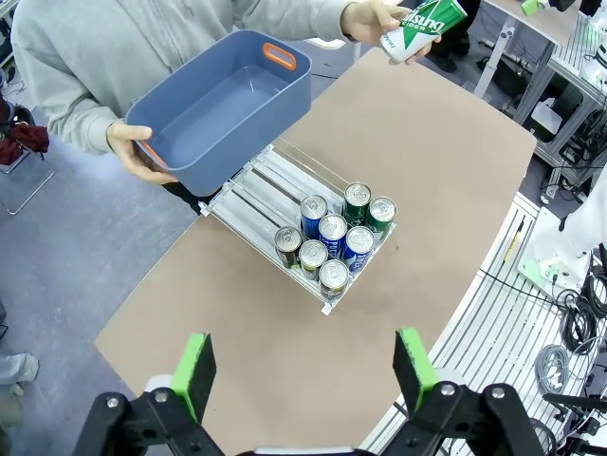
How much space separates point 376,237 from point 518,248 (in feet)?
1.66

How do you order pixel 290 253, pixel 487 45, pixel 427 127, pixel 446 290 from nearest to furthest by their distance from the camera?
pixel 290 253 < pixel 446 290 < pixel 427 127 < pixel 487 45

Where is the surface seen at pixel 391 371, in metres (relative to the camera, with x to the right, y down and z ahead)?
(0.174, 0.287, 0.640)

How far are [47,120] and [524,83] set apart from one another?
12.415 feet

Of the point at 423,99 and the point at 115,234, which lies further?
the point at 115,234

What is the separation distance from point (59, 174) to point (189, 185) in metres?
2.12

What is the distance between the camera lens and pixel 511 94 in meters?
2.04

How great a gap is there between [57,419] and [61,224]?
119.4 centimetres

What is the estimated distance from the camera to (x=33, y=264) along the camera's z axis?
1681mm

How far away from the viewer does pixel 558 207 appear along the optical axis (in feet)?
5.71

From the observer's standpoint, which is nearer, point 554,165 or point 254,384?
point 254,384

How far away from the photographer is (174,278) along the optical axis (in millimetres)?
728

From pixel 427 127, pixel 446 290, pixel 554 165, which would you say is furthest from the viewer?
pixel 554 165

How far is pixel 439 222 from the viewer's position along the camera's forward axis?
0.75 m

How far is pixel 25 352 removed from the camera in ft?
4.79

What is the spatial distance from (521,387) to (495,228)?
0.44 metres

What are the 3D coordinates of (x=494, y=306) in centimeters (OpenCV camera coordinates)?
(50.8, 20.3, 80.6)

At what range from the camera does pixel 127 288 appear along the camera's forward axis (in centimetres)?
162.4

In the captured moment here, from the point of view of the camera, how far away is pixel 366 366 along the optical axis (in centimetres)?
64.7

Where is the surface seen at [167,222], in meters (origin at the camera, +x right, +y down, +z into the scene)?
(-0.755, -0.043, 1.765)

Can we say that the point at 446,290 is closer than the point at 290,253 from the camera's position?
No

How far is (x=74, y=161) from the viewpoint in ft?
6.46

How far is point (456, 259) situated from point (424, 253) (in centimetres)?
7.9
